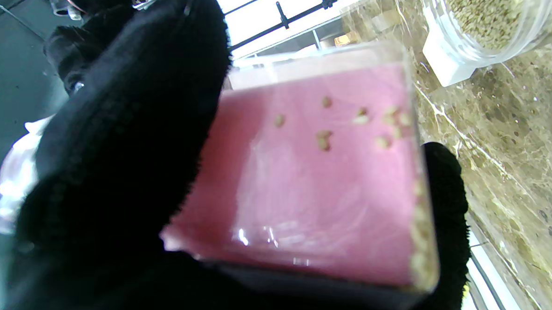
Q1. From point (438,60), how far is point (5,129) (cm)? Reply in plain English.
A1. 232.3 centimetres

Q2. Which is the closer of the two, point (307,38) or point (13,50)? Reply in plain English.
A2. Point (307,38) is nearer the lens.

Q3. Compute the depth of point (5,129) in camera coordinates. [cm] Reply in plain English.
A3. 160.3 centimetres from the camera.

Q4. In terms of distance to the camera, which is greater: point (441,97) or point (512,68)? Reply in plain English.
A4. Point (441,97), I'd say.

